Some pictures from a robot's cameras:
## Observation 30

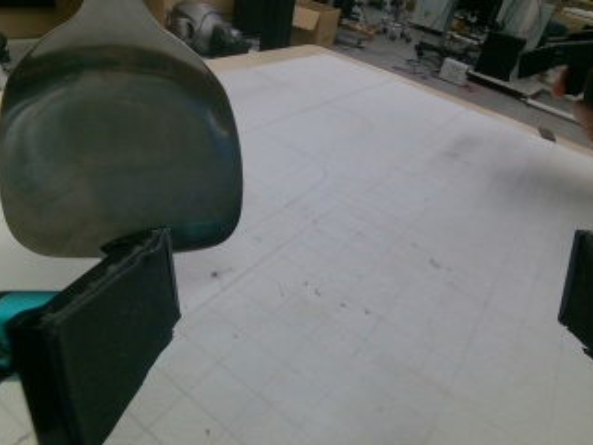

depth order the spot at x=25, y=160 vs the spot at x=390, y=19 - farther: the spot at x=390, y=19
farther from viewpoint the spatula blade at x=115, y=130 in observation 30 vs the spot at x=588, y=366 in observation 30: the spot at x=588, y=366 in observation 30
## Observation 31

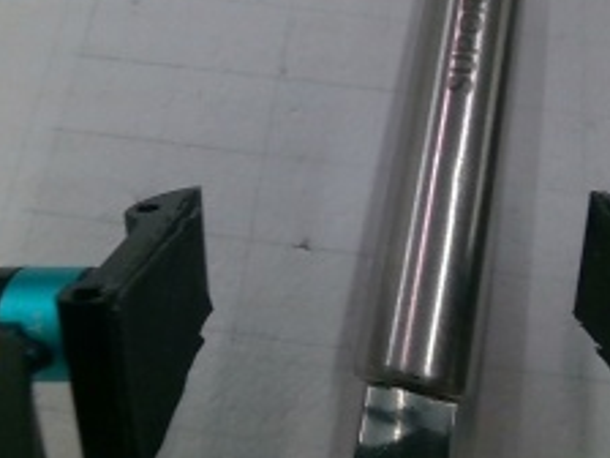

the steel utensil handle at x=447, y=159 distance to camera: 4.6in
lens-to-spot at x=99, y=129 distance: 5.4in
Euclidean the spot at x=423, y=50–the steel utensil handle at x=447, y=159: 1.1in
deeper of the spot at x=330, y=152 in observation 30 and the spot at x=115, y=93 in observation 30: the spot at x=330, y=152 in observation 30
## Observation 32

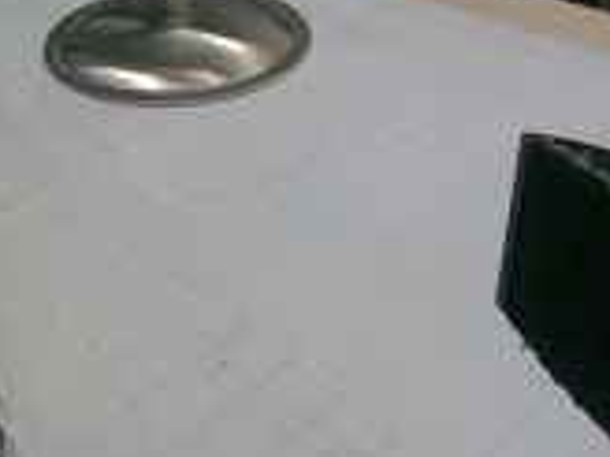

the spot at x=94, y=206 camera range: 12.7in
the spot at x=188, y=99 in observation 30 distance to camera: 5.8in
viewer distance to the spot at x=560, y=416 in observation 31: 4.6in
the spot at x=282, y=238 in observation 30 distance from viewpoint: 10.6in
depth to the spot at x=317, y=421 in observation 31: 4.7in
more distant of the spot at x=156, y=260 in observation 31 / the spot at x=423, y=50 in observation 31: the spot at x=423, y=50 in observation 31
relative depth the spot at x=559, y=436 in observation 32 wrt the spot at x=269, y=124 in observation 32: -4.8in
